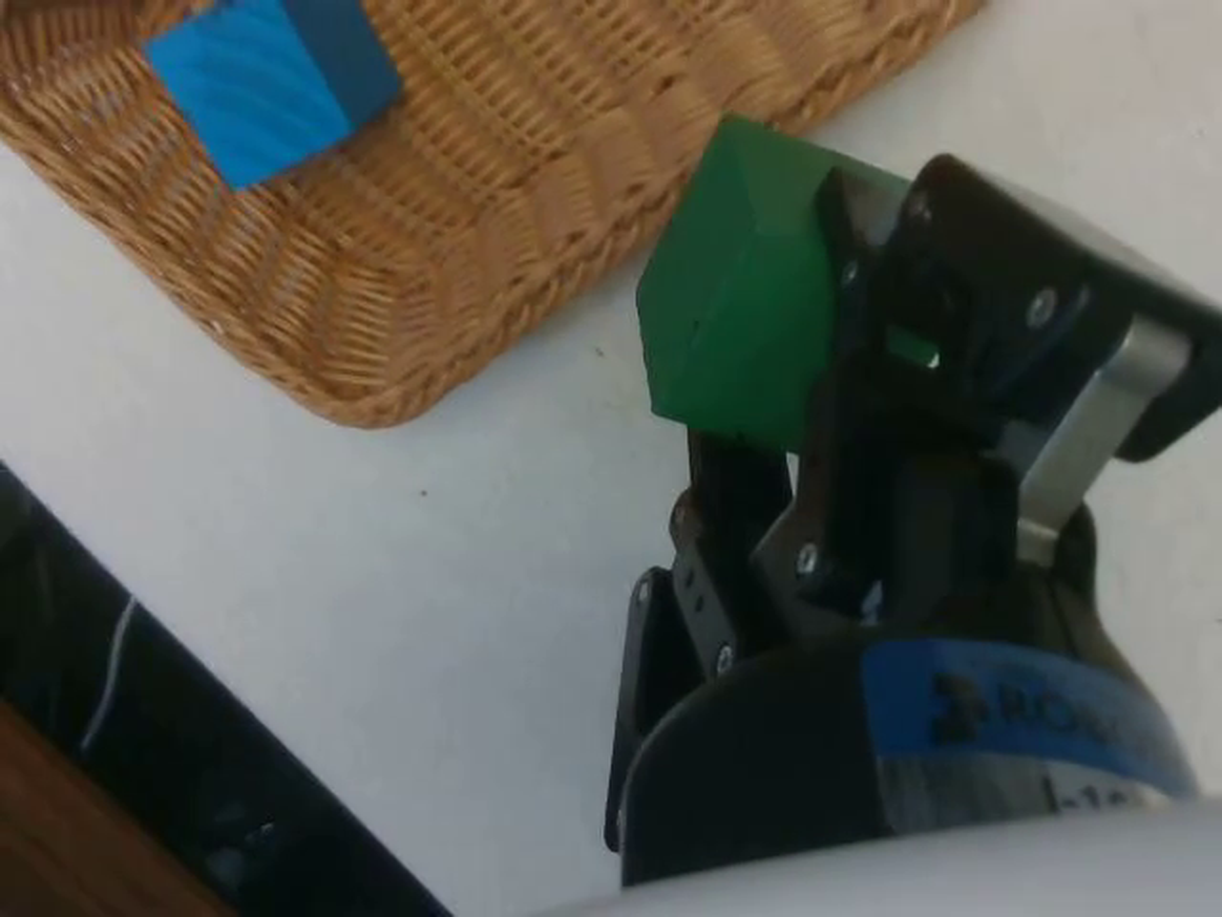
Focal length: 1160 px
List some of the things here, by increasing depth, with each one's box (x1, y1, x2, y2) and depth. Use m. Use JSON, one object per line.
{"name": "blue wooden block", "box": [145, 0, 401, 189], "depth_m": 0.354}
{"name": "brown wicker basket", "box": [0, 0, 978, 426], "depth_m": 0.407}

